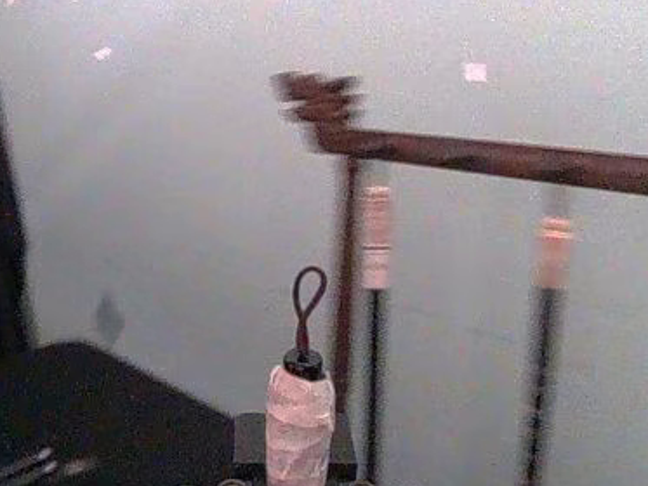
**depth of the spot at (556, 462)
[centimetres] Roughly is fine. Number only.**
49

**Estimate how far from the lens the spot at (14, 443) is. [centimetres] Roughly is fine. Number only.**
67

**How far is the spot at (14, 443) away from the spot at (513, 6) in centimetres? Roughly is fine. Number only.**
60

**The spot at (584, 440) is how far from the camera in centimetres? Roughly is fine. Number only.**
47

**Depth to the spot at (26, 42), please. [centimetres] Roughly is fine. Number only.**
80

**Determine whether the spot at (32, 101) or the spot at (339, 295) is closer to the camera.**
spot at (339, 295)

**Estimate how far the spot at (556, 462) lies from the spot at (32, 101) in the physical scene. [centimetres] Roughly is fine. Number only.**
70

